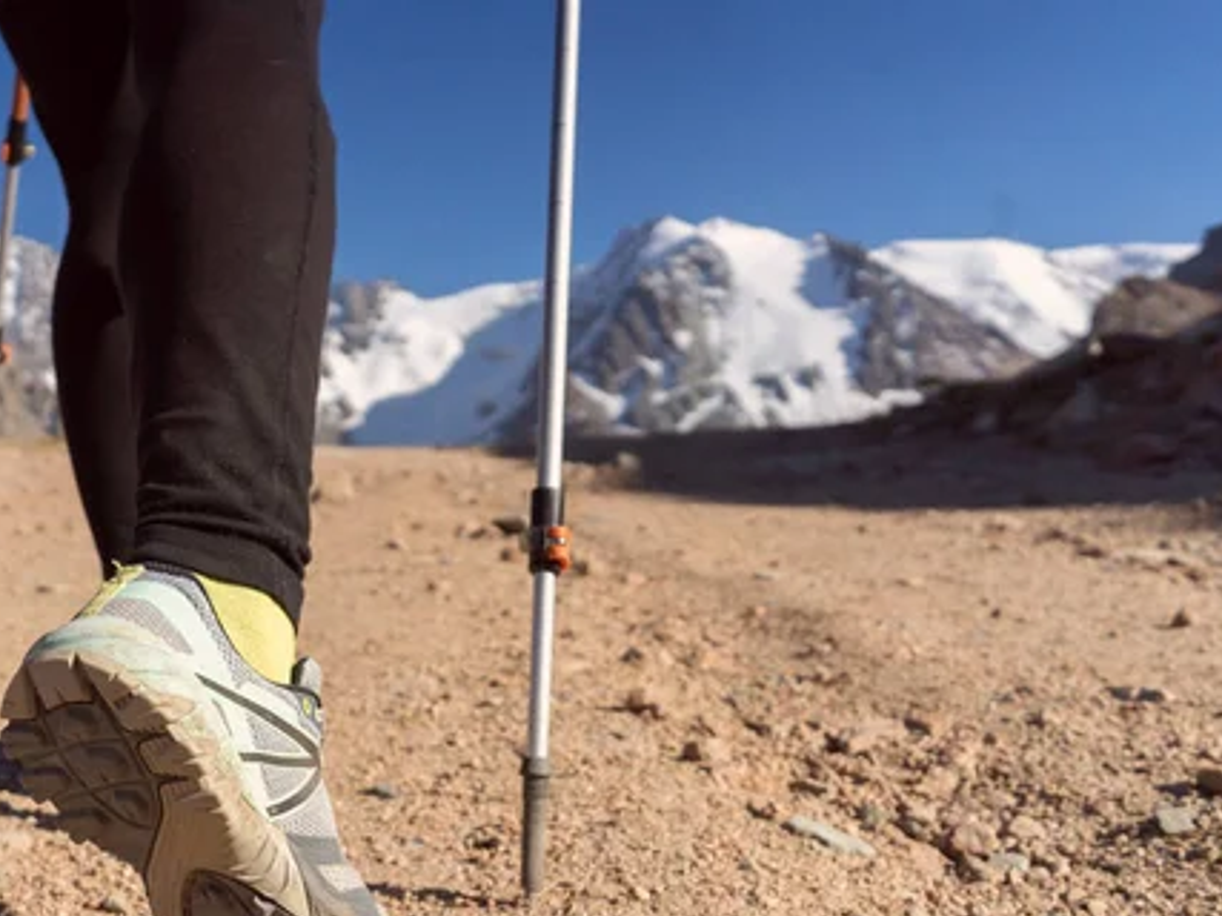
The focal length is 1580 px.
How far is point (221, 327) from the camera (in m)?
0.744
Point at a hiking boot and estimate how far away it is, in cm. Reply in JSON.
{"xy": [201, 797], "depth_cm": 69.5}
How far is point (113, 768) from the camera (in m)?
0.696
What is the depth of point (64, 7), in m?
0.955
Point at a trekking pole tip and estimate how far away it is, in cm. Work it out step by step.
Position in the image: (533, 828)
Endpoints: (530, 897), (536, 765)
Span in the image = sqrt((536 - 530)^2 + (897 - 765)^2) = 132 px
Actual span: about 7.7 cm
Distance = focal length * actual span / span in the image = 1580 * 7.7 / 132 = 92.2 cm
